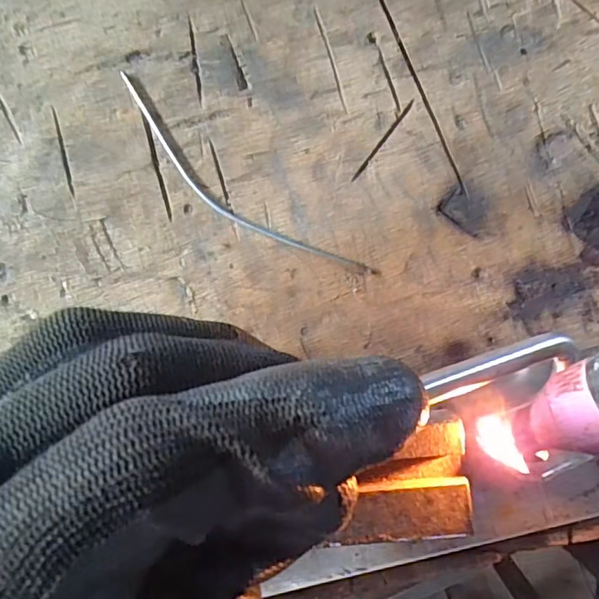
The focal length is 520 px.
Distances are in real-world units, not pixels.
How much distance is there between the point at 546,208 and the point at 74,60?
5.95 inches

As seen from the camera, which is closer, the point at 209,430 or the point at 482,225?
the point at 209,430

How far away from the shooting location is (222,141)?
0.527ft

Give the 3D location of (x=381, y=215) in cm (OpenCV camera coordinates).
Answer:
(2.4, -2.5, 15.5)

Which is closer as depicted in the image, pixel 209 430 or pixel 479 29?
pixel 209 430

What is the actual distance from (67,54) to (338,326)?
12.0 centimetres

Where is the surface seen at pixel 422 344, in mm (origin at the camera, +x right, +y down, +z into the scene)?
(36, 13, 153)

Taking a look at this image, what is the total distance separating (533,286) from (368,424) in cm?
9.2

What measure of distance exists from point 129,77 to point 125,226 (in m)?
0.05

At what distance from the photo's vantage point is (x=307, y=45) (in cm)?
16.0

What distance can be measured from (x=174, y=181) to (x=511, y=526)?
140 millimetres

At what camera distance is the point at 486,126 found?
155mm

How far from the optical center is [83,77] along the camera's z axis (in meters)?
0.16

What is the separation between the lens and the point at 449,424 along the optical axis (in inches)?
5.15

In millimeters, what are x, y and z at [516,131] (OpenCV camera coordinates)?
(64, -49, 154)

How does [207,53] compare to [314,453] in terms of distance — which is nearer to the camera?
[314,453]

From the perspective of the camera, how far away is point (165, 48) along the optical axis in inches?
6.42

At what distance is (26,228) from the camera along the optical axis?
16.3 cm

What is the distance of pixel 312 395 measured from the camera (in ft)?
0.27

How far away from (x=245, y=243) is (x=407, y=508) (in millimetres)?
86

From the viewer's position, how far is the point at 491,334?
0.498ft
